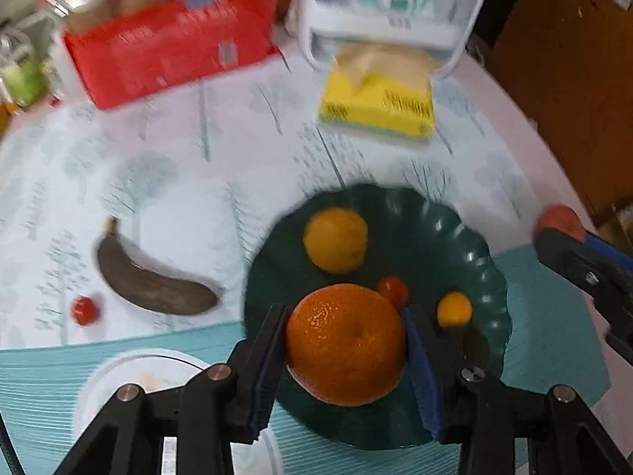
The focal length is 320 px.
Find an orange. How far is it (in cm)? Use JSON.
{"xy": [344, 331], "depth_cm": 9.9}
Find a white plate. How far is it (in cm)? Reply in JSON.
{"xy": [153, 369], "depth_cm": 21.5}
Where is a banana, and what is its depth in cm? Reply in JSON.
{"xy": [144, 288], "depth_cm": 21.7}
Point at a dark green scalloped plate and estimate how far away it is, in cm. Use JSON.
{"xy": [419, 239], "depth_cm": 29.8}
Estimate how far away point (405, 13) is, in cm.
33.9
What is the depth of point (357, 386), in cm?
9.6
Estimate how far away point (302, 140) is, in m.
0.349
